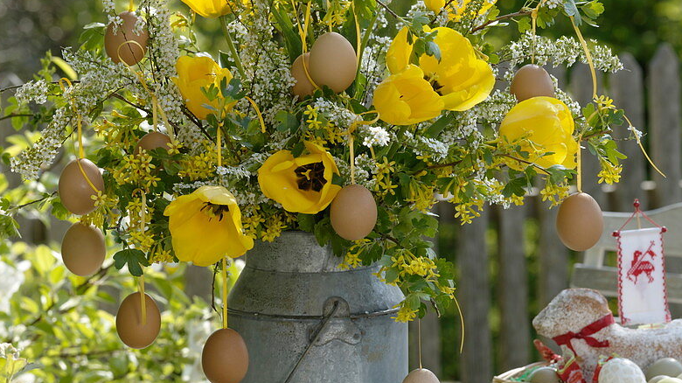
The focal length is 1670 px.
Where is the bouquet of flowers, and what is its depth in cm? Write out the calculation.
Position in the image: (312, 88)
Edge pixels: (24, 98), (615, 65)
Apparent size = sqrt((615 - 24)**2 + (98 - 65)**2) = 592 px
True size ~ 53.9 cm
Distance from the camera = focal length * true size / apparent size = 1670 * 53.9 / 592 = 152.0 cm
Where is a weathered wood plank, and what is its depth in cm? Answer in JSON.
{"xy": [476, 320], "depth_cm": 332.8}
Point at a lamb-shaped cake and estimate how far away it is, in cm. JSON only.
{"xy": [626, 342], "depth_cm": 183.1}
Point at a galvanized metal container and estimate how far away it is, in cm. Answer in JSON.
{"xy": [327, 380], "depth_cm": 156.6}
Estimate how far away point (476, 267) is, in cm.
330.1
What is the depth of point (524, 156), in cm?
151.3
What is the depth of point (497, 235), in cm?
331.2
